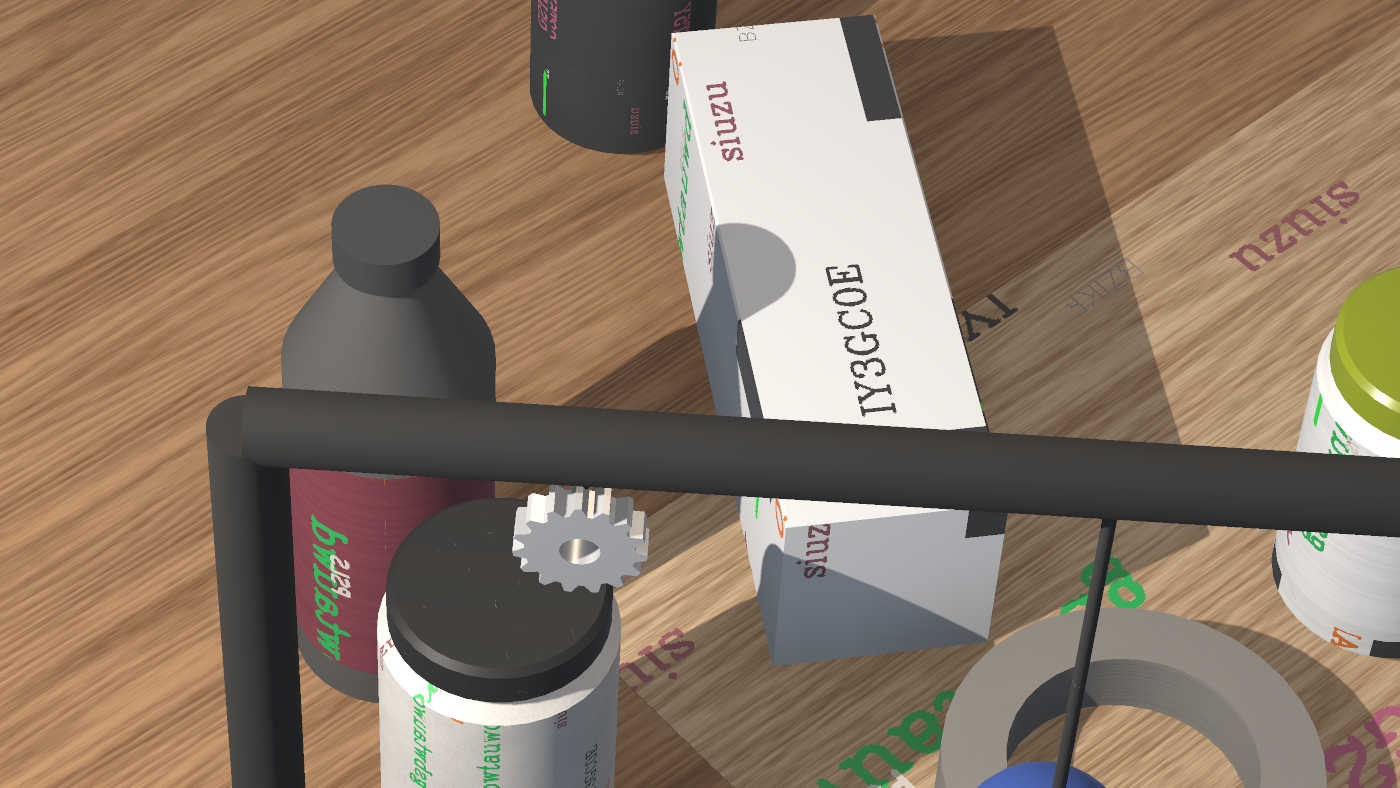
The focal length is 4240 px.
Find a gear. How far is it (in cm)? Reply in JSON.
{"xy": [580, 537], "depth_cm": 88.7}
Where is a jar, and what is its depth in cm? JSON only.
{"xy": [492, 663], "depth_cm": 114.2}
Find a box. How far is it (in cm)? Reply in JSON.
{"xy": [826, 323], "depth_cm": 130.4}
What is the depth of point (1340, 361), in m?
1.244
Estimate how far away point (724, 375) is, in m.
1.344
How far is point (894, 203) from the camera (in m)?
1.337
